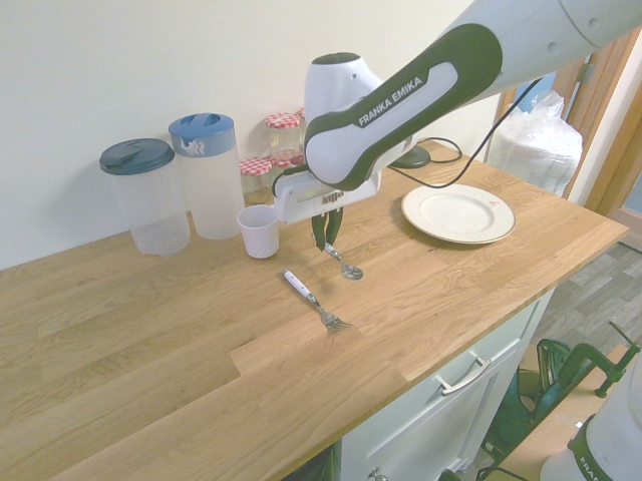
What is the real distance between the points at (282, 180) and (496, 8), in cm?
36.4
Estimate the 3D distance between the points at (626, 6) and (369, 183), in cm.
43.4
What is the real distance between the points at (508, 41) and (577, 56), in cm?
6.9
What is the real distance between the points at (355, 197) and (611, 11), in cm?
44.3
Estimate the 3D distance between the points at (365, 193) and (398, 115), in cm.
31.0
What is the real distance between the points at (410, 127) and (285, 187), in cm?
26.2
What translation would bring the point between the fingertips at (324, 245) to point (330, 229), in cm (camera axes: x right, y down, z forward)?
1.1, -2.9, -3.0
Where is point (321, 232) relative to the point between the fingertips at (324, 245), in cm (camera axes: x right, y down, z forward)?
-0.6, -2.3, -4.2
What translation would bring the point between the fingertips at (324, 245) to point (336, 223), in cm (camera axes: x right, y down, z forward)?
2.2, -4.0, -3.6
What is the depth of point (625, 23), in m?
0.312
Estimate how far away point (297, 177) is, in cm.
62.6
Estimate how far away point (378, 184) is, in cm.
70.9
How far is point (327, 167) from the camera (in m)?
0.472
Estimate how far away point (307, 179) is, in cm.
62.7
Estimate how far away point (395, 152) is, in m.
0.505
